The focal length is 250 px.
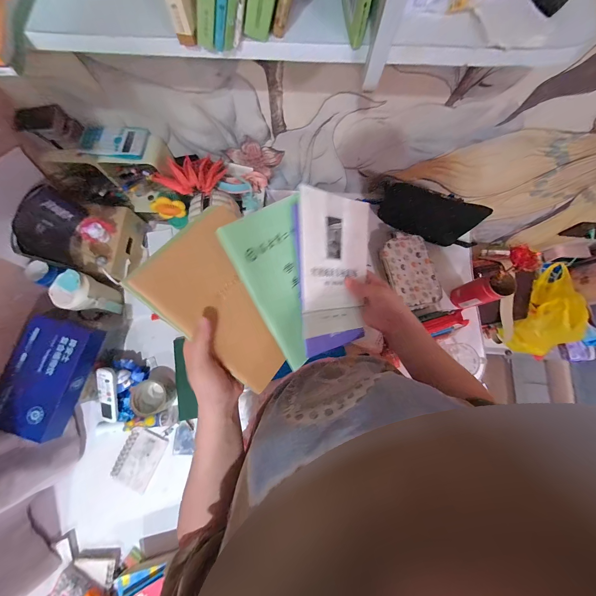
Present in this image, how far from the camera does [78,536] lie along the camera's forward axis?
23.63 inches

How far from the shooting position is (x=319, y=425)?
0.27 metres

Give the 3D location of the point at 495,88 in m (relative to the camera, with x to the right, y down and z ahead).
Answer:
(0.356, -0.377, 0.456)

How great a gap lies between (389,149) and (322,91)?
8.63 inches

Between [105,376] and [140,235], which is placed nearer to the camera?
[105,376]

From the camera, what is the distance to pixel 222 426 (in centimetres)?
32.1

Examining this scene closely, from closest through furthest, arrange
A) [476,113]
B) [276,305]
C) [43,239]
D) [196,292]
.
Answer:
[196,292] → [276,305] → [476,113] → [43,239]

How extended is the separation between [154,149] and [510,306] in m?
1.17

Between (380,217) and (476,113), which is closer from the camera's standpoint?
(476,113)

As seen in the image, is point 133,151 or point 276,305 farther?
point 133,151

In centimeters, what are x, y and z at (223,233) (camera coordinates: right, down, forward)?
(-8.5, -7.3, 28.9)

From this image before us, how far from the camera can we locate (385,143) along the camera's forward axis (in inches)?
23.92

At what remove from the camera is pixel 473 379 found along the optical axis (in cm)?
41.2

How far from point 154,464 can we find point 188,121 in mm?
835

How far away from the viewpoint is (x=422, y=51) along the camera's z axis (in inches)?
11.50

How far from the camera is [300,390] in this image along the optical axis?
0.38 metres

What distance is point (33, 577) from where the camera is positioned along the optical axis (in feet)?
1.91

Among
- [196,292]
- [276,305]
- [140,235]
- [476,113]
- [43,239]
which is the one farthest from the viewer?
[140,235]

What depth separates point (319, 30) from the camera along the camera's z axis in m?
0.31

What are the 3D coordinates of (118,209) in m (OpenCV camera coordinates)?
(-0.488, -0.241, 0.690)

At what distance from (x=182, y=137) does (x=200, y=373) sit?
61.3cm

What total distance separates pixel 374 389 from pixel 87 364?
25.35 inches

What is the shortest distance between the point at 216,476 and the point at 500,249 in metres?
1.26
